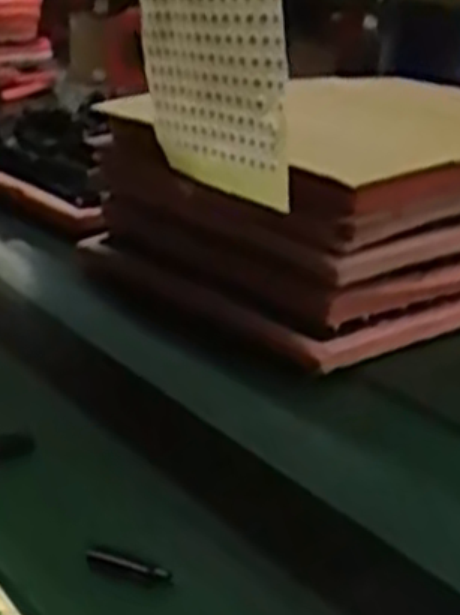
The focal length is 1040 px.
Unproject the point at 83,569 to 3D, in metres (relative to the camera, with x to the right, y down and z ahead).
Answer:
(-0.093, 0.165, 0.642)

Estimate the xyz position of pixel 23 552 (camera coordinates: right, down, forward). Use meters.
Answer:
(-0.132, 0.156, 0.649)

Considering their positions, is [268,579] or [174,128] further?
[268,579]

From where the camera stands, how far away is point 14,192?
1.291 meters

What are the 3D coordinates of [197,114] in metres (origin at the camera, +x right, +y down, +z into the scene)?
(-0.013, -0.074, 0.409)

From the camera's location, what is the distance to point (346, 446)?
934 mm

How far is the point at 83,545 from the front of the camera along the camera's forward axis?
2.127 ft

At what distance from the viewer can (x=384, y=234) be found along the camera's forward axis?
91.1 cm

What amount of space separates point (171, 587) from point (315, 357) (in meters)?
0.328

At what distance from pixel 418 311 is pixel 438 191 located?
0.127m

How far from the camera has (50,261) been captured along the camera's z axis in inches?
52.78

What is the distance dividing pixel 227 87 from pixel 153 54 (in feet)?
0.181

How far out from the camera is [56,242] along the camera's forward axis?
51.61 inches

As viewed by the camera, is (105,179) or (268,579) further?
(105,179)

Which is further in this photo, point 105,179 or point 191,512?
point 105,179

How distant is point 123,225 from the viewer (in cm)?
113.9

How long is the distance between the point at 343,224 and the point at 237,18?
53.3 centimetres

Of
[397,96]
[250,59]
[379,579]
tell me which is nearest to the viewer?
[250,59]

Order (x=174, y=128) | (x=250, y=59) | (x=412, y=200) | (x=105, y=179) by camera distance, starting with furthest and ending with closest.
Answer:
(x=105, y=179) > (x=412, y=200) > (x=174, y=128) > (x=250, y=59)

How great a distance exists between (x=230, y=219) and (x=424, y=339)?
22.6 centimetres

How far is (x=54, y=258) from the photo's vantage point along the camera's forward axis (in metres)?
1.332

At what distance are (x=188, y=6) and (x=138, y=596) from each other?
1.254 feet

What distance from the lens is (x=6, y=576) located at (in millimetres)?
643
